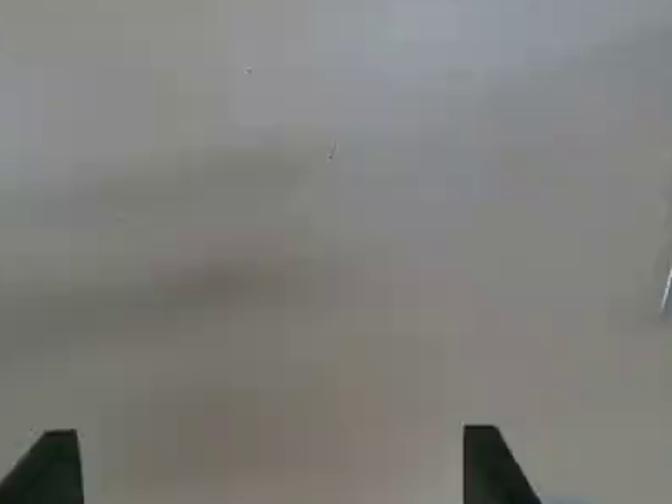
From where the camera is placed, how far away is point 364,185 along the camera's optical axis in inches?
22.44

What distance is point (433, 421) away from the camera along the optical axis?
62.4 centimetres

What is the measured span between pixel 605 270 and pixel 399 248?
0.609 ft

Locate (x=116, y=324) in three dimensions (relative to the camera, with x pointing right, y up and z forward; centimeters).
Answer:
(-20.3, -6.6, 59.9)

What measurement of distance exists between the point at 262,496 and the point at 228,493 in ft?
0.107

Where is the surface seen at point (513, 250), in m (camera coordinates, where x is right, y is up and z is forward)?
(0.158, 0.002, 0.585)

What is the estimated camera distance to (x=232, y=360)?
60.9cm

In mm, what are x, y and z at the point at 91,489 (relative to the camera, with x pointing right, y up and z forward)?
(-238, -231, 638)

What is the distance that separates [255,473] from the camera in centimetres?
63.6

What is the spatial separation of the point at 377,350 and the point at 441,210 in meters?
0.142

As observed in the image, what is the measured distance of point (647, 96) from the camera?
55.3 cm

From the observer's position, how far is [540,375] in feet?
2.016

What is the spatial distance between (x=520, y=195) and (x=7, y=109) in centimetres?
45.6

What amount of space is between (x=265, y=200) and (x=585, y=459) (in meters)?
0.389

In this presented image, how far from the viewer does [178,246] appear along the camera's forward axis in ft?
1.909

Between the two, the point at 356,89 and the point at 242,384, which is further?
the point at 242,384

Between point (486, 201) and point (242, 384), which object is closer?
point (486, 201)

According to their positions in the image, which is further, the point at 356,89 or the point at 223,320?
the point at 223,320

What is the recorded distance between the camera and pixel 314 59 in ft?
1.782

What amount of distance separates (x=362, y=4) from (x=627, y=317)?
0.367 metres

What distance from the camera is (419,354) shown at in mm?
608
